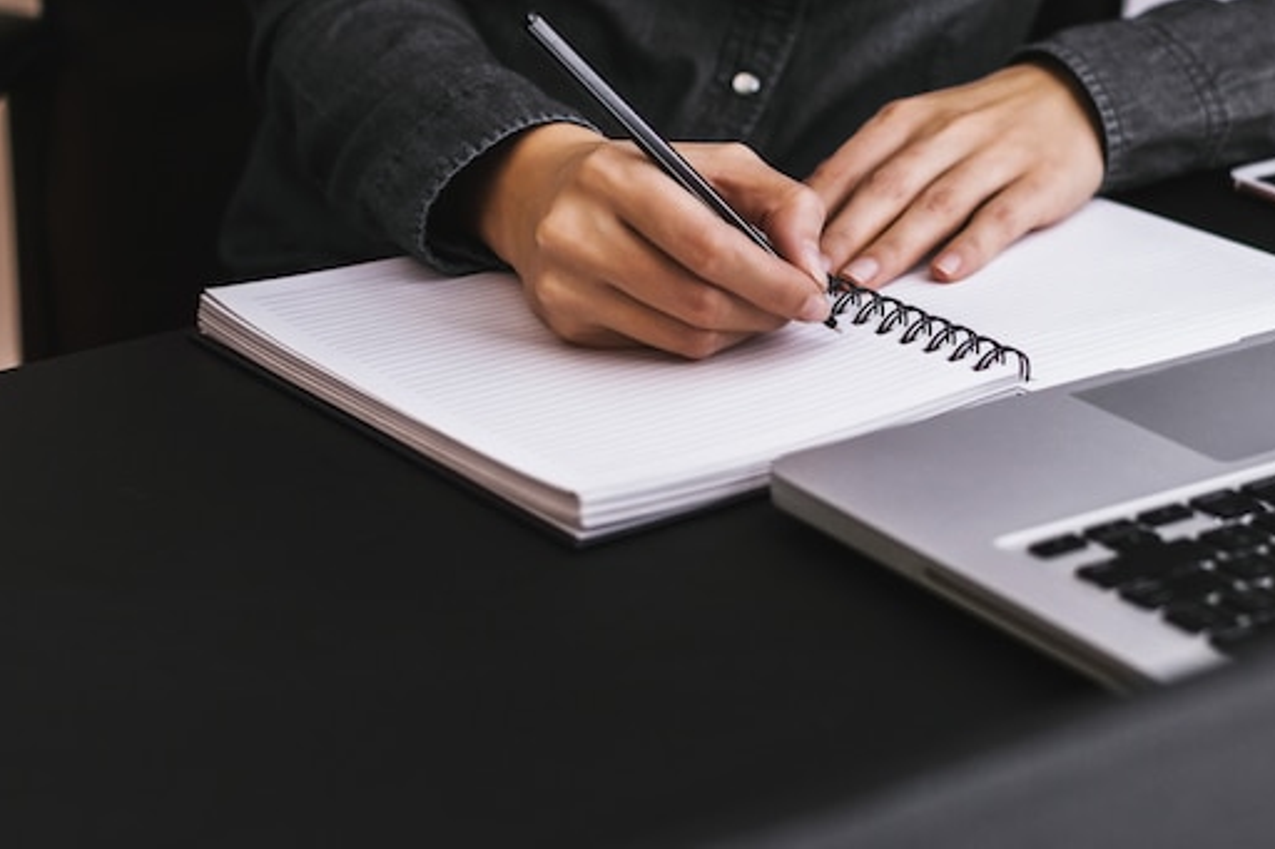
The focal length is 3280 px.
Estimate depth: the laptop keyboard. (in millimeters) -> 886 mm
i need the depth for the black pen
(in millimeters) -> 1045 mm
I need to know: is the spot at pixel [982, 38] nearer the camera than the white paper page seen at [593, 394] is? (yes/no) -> No
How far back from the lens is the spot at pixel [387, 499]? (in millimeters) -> 981 mm
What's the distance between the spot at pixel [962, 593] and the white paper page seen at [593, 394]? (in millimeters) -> 172 mm
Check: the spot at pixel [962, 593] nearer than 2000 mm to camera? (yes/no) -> Yes
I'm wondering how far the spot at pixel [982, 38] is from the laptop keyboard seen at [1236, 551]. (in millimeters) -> 617 mm
